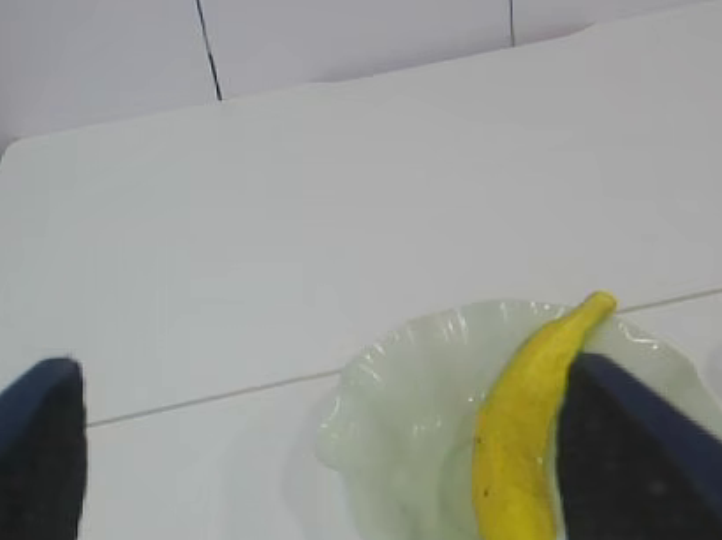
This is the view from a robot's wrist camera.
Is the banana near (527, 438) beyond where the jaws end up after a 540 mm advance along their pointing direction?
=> no
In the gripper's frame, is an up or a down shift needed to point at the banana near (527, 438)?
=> down
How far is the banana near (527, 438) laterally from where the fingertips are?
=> right: 4.6 in
